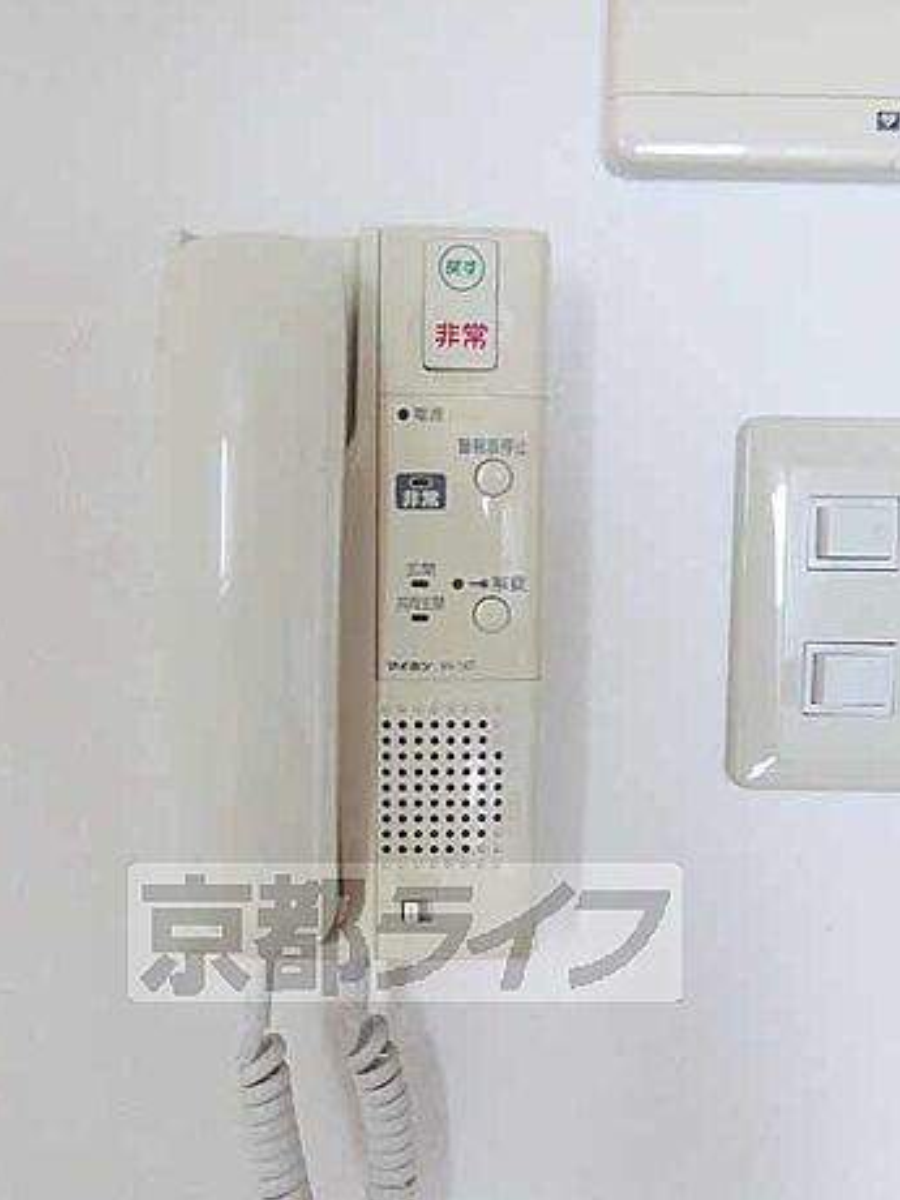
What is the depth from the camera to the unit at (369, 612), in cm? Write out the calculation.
Edges: (350, 237), (335, 996)
Physical span parallel to the image plane ≈ 21.6 cm
Span in pixels = √((350 - 335)² + (996 - 237)²) = 759 px
Focal length ≈ 900 px
Depth = focal length · physical span / span in pixels = 900 · 21.6 / 759 = 25.6 cm
